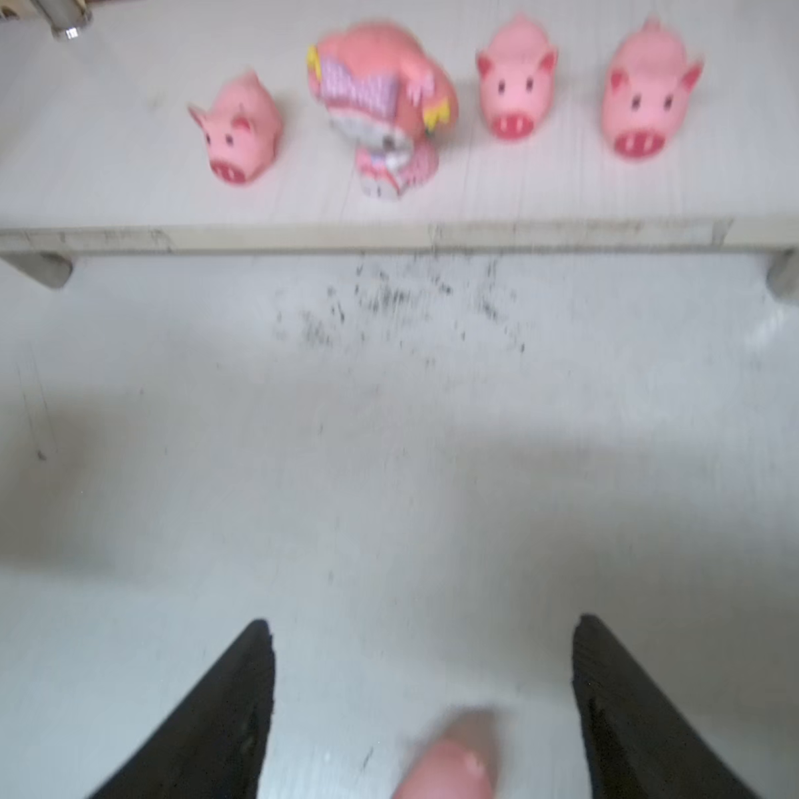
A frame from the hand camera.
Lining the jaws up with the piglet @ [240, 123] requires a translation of 8.5 centimeters to the left and 10.0 centimeters up.
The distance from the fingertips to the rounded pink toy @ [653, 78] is 20.8 centimeters.
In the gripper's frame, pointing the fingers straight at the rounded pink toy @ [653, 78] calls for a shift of 9.3 centimeters to the right and 11.2 centimeters up.
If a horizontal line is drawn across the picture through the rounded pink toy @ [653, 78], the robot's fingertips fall below it.
